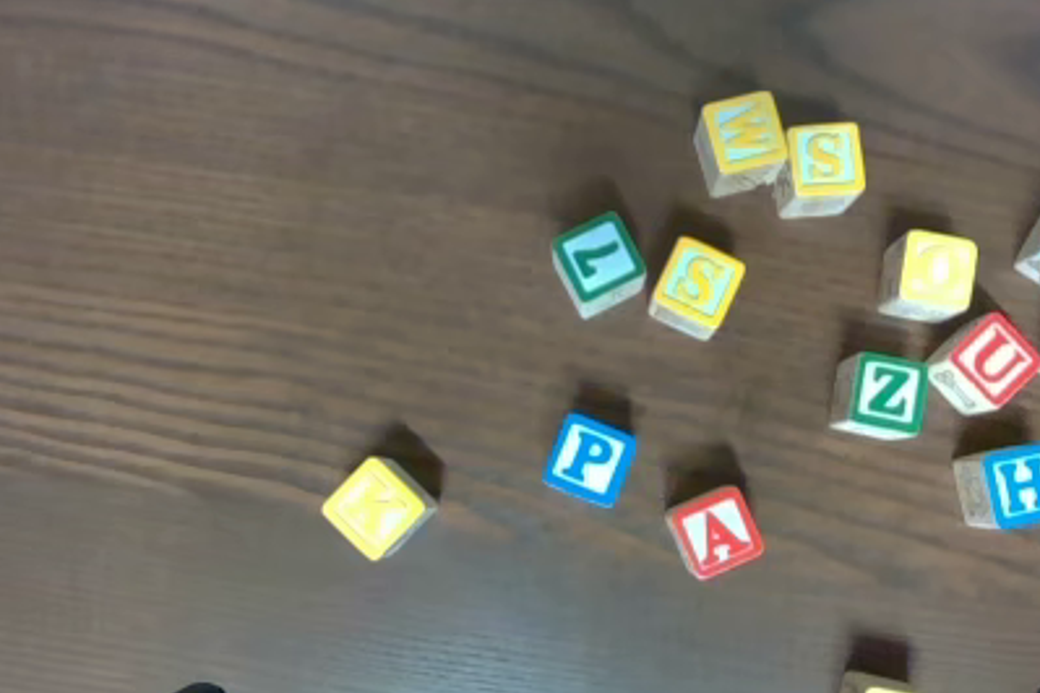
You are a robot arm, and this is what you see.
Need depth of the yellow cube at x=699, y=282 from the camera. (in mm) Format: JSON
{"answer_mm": 344}
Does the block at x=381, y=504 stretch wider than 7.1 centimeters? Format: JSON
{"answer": false}
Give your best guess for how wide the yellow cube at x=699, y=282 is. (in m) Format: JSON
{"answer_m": 0.030}
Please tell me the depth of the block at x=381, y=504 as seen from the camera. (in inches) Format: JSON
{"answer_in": 13.1}
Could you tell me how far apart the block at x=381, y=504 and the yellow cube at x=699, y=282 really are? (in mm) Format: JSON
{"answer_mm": 154}
